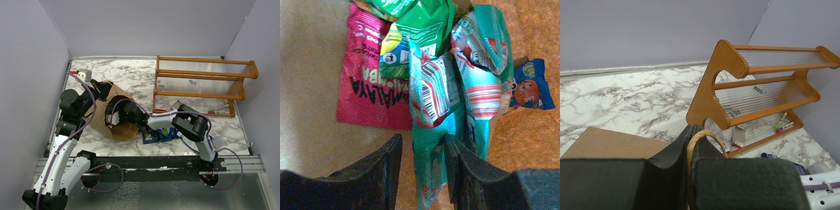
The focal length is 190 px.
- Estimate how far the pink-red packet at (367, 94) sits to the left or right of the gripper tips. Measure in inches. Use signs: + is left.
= 1.9
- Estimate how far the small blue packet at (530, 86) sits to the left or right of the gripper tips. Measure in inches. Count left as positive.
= -4.9
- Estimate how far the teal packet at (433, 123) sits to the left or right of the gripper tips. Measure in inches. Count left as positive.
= -0.3
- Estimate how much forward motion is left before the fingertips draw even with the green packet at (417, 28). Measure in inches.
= 2.7
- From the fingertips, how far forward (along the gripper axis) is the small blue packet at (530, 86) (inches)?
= 3.1
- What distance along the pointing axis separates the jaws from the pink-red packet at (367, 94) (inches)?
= 1.4
